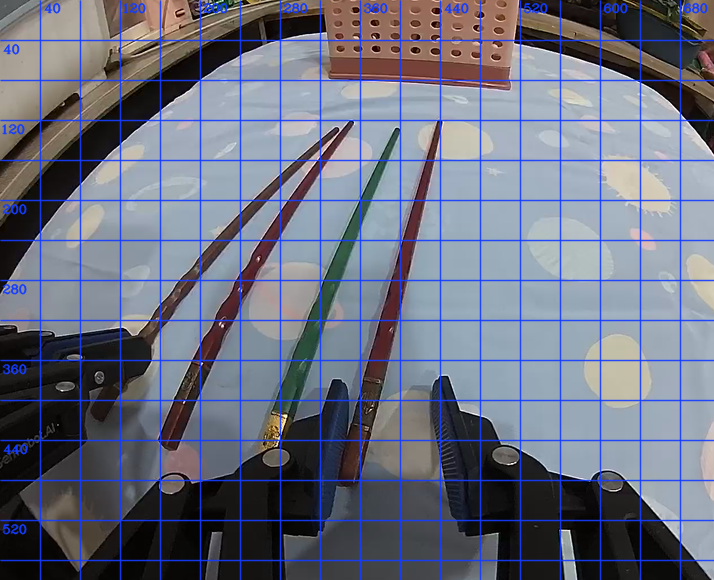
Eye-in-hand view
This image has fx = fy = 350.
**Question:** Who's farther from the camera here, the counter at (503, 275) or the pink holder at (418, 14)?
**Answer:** the pink holder

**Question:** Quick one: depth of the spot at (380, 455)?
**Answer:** about 4.5 inches

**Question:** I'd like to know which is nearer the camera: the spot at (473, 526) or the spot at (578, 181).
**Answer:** the spot at (473, 526)

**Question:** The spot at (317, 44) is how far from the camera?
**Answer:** about 16.9 inches

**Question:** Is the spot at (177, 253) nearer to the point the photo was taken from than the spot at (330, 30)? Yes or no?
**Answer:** yes

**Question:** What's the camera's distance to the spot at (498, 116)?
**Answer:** about 9.5 inches

